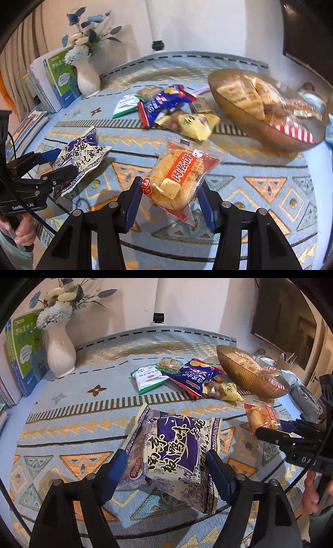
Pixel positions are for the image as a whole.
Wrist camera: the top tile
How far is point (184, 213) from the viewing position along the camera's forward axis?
9.8 cm

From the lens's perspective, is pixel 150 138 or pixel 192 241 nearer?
pixel 192 241

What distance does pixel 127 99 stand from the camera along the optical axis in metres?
0.27

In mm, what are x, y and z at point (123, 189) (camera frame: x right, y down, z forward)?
(-58, 56, 158)

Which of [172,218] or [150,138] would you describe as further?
[150,138]

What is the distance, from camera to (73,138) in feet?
0.82

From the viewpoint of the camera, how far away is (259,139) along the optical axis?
14.1 centimetres

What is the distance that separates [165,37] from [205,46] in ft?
0.44

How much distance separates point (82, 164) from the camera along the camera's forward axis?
0.496ft

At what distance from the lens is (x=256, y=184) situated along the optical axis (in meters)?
0.14

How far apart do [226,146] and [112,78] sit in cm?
45.8

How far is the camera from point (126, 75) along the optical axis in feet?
1.24

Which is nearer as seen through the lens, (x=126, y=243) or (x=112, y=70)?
(x=126, y=243)

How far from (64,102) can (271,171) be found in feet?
2.24

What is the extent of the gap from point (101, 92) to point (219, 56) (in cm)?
41.9

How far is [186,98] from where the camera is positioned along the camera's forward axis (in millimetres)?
205

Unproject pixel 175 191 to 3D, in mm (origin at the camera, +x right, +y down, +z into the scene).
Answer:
(7, 35, 96)
